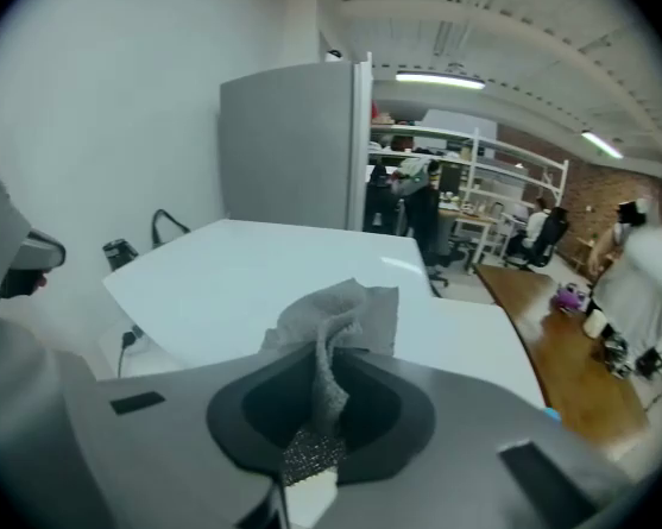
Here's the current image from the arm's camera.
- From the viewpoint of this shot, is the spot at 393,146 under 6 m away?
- yep
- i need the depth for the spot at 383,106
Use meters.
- approx. 2.065 m
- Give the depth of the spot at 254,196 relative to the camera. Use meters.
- approx. 0.657 m
